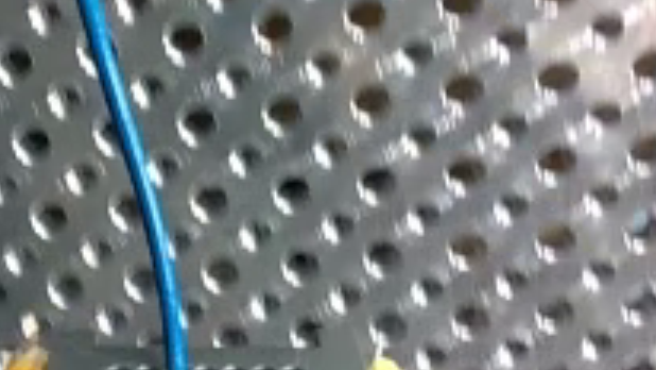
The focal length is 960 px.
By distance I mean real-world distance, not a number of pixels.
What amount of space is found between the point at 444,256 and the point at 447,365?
31 millimetres

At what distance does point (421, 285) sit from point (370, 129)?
0.044 m

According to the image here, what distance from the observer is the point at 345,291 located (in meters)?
0.242

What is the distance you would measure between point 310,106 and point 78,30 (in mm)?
55

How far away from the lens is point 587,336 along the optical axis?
0.817 feet

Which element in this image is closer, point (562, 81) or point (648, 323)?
point (562, 81)

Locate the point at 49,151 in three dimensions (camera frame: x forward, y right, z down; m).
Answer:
(0.224, -0.066, -0.008)

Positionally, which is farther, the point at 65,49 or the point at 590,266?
the point at 590,266

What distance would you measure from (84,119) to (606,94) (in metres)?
0.118

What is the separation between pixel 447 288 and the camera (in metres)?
0.242

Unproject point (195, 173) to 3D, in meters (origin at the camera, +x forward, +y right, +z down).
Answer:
(0.227, -0.031, -0.003)

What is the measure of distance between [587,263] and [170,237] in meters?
0.101

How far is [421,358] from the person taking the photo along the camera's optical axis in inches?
9.86

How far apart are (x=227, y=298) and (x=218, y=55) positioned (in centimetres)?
6.2

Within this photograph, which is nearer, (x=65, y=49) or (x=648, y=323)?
(x=65, y=49)

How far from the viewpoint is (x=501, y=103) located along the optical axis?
0.739ft

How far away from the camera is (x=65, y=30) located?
213mm

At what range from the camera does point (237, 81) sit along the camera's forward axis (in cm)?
22.0

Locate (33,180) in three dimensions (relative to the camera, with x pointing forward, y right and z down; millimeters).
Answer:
(225, -71, -1)

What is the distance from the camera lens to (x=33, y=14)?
0.695 ft

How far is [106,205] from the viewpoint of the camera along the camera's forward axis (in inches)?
9.00
